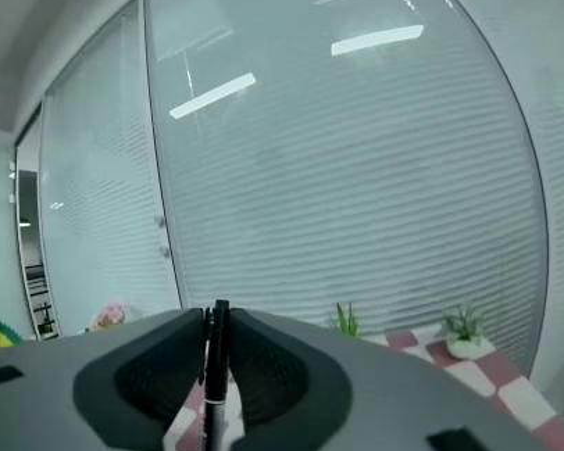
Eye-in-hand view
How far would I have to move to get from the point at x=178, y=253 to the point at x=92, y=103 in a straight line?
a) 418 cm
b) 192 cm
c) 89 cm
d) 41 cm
c) 89 cm
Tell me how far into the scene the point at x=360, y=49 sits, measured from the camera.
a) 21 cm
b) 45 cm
b) 45 cm
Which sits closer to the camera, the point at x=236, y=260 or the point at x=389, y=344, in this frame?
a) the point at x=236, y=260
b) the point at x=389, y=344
b) the point at x=389, y=344
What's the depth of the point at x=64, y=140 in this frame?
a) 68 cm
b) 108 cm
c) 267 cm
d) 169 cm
a) 68 cm
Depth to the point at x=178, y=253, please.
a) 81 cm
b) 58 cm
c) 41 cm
b) 58 cm
